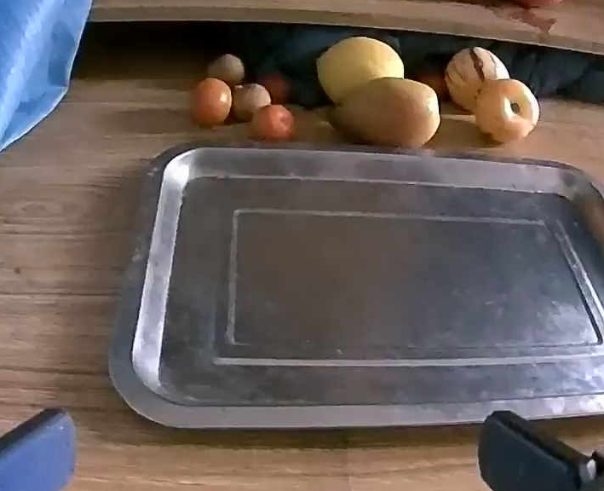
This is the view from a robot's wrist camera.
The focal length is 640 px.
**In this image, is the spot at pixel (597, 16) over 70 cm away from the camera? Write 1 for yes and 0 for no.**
0

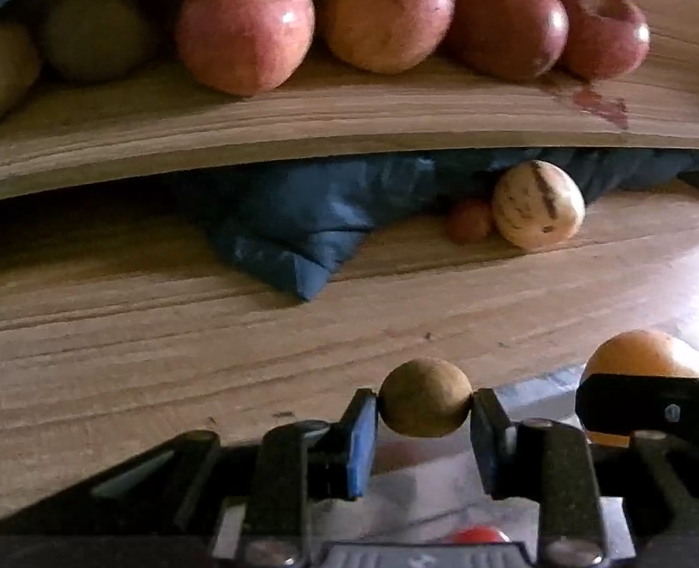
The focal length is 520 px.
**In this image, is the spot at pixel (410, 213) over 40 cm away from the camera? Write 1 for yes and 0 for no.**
0

